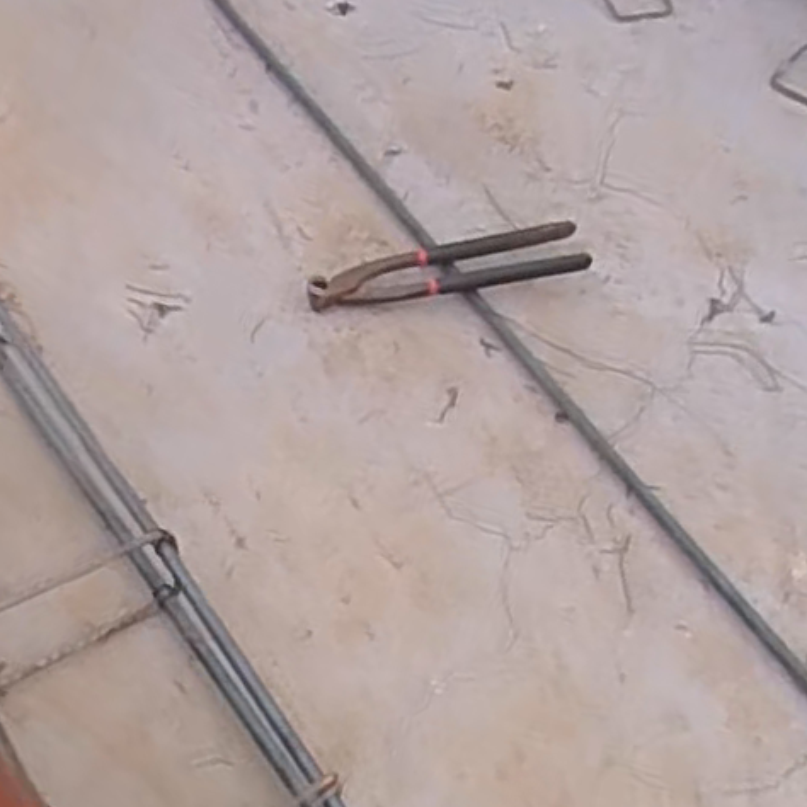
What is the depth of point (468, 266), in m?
0.828
